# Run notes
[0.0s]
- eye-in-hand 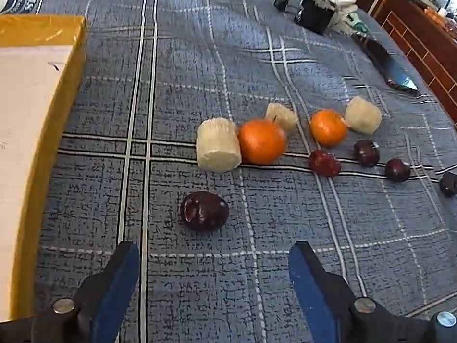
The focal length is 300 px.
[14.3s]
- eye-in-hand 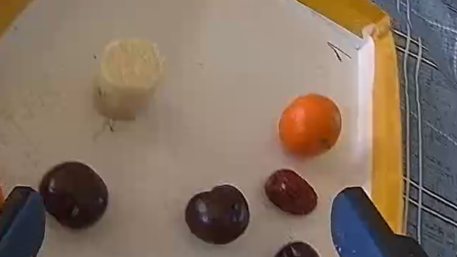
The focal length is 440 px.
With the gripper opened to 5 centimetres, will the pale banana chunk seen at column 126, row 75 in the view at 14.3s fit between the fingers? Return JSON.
{"value": true}

